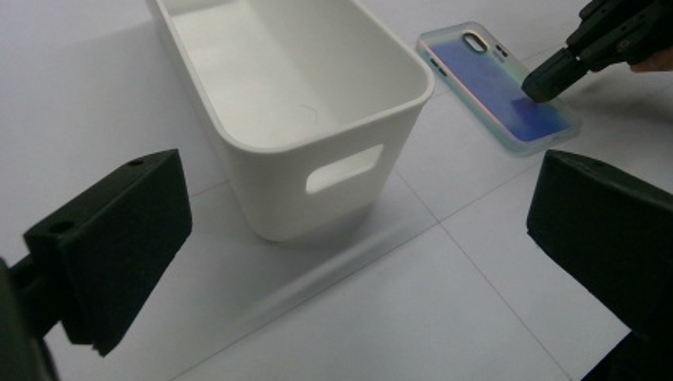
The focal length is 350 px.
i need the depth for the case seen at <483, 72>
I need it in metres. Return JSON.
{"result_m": 0.310}
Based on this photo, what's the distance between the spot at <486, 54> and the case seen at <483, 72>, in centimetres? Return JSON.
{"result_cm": 2.8}
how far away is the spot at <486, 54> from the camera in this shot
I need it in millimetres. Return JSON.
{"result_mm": 325}
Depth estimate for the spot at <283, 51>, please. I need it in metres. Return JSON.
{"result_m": 0.295}
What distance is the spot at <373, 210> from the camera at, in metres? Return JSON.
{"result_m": 0.223}
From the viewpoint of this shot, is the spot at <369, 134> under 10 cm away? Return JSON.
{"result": false}
